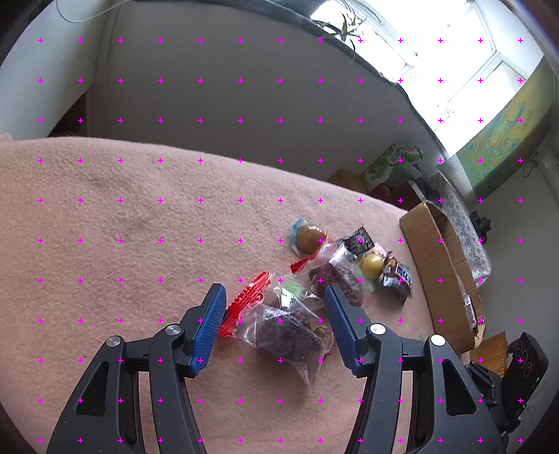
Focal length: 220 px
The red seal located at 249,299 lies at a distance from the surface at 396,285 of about 16.6 centimetres.
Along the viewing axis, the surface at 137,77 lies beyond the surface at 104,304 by 27.3 centimetres.
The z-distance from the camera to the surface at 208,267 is 13.8 centimetres.
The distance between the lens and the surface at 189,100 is 48.4 centimetres.
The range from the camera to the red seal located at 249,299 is 12.8 centimetres.
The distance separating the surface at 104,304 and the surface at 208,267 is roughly 7.5 centimetres.
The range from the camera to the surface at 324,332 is 12.9 centimetres.
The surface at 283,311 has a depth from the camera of 12.4 centimetres.
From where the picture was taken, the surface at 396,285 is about 20.4 centimetres away.
